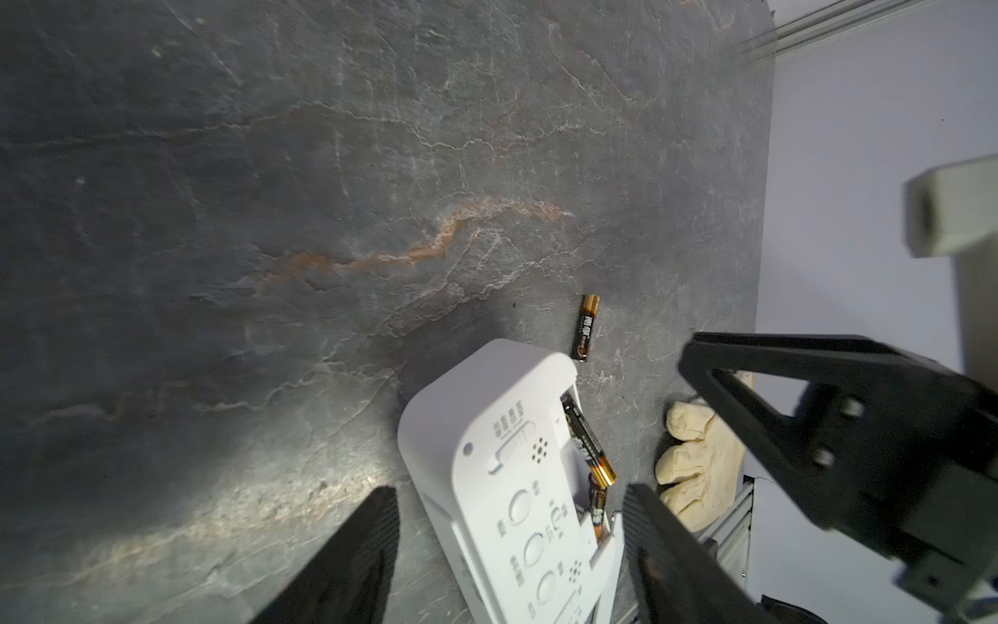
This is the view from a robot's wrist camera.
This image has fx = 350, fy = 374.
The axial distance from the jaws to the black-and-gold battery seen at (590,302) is 15 cm.
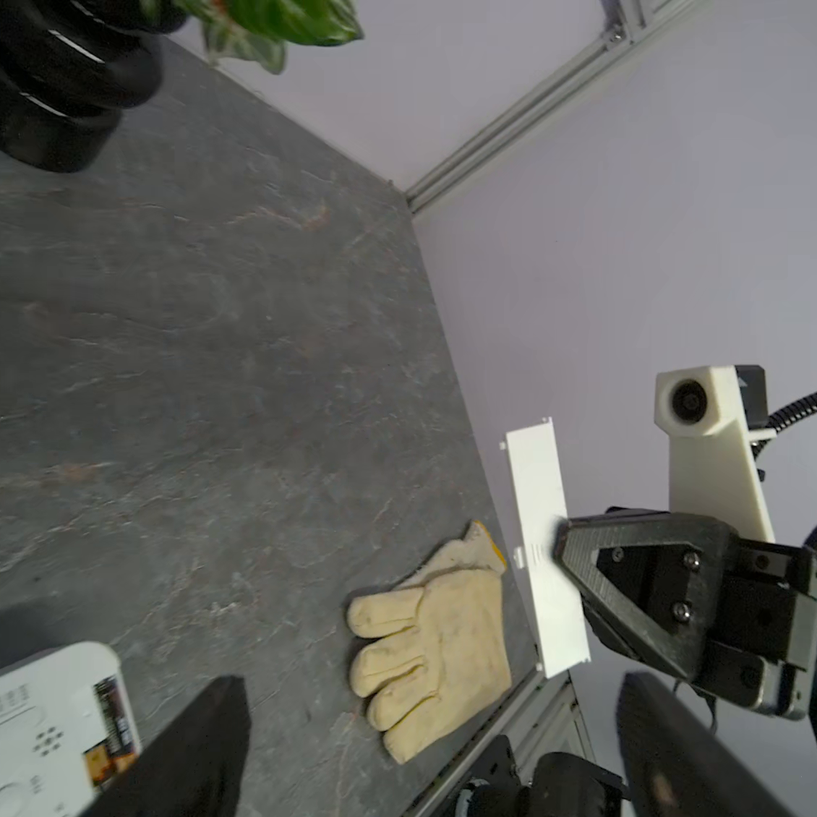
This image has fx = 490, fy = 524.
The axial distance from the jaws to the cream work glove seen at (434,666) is 26 cm.
